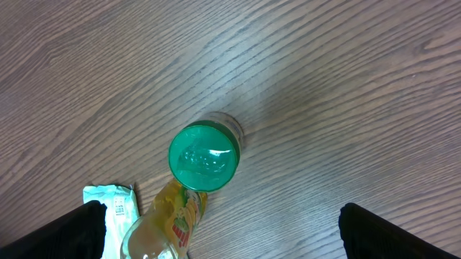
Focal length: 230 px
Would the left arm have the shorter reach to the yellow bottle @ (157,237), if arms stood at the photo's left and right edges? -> yes
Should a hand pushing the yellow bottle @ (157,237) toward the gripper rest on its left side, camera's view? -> yes
